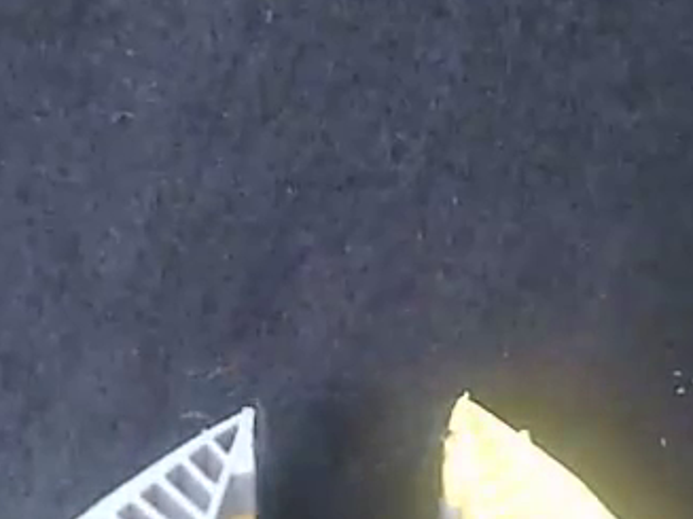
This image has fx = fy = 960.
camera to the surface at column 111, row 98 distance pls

13.5 cm

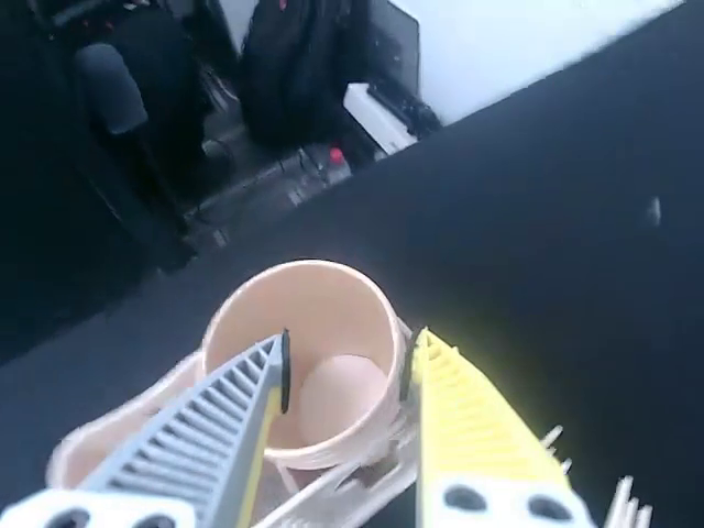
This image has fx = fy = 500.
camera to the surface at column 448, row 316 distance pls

38.4 cm

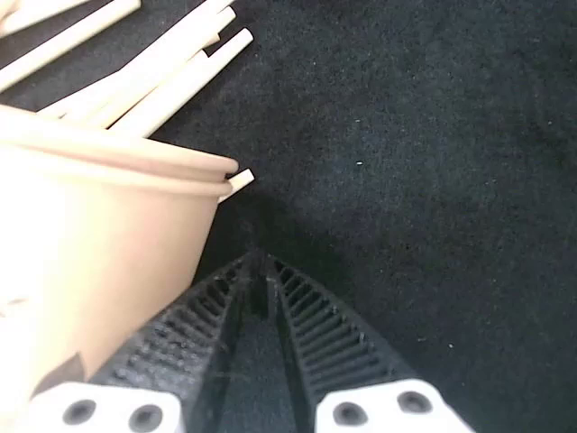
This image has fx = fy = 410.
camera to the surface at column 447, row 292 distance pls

13.9 cm

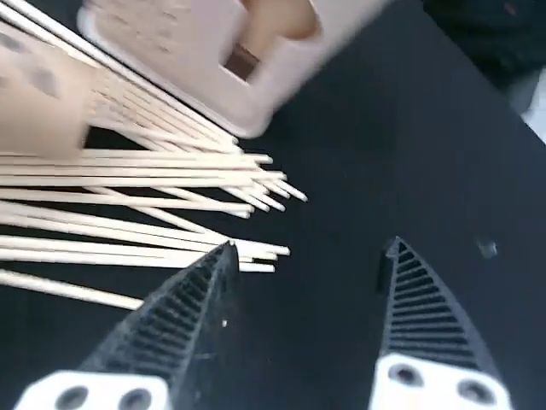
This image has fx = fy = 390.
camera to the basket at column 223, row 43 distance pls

21.8 cm

